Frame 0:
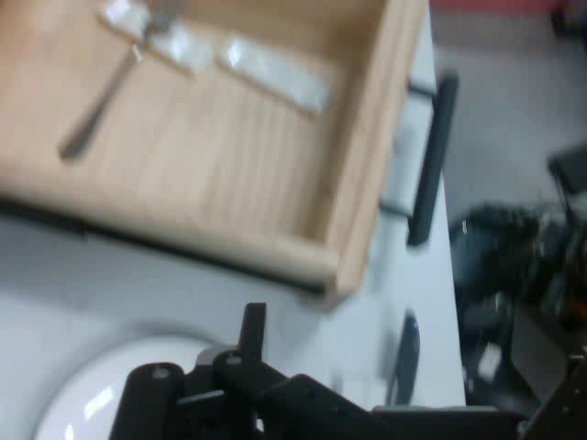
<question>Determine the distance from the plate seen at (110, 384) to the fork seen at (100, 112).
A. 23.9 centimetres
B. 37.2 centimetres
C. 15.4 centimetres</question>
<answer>A</answer>
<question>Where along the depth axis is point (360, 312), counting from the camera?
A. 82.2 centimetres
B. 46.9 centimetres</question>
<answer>B</answer>
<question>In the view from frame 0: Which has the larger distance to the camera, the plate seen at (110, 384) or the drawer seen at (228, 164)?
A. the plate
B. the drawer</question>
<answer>B</answer>
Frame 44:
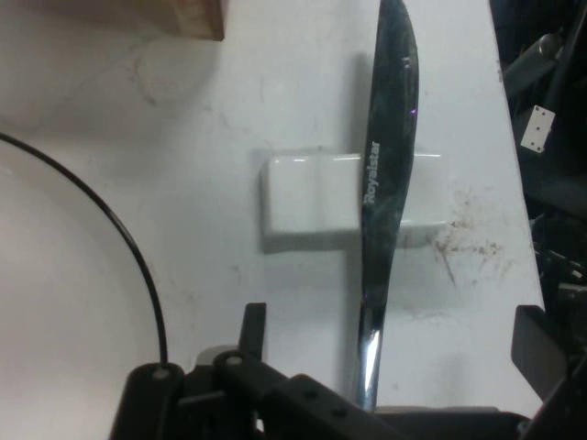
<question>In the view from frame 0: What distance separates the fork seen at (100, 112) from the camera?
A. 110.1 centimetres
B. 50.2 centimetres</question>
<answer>B</answer>
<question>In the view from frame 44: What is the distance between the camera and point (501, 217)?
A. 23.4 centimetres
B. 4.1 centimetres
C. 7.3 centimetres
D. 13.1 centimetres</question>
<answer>A</answer>
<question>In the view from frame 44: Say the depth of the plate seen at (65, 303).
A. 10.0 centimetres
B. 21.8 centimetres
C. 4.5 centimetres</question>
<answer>B</answer>
